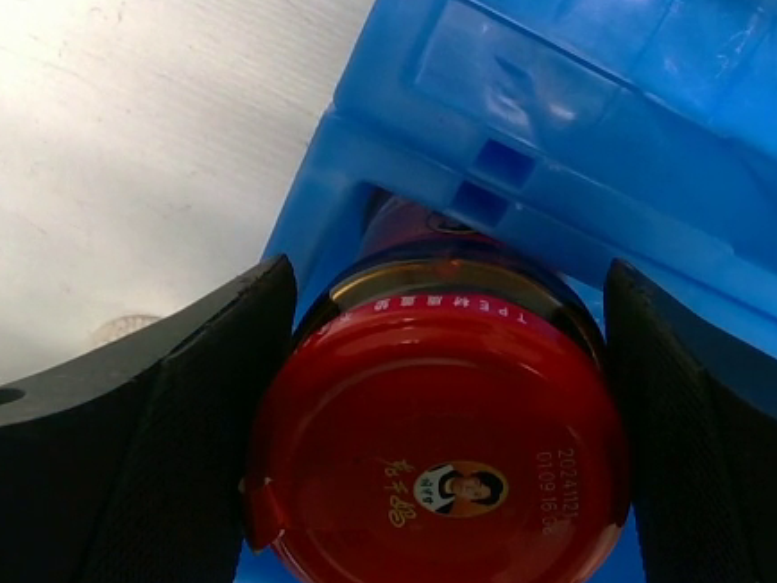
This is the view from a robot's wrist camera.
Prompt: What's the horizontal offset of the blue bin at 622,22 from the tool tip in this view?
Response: right: 5.4 cm

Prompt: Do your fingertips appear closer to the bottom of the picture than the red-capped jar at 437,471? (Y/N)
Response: N

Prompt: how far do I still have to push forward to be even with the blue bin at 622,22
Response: 11.2 cm

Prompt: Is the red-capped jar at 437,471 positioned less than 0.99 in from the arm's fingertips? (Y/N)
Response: N

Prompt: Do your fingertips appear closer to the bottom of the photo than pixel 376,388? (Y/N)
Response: N

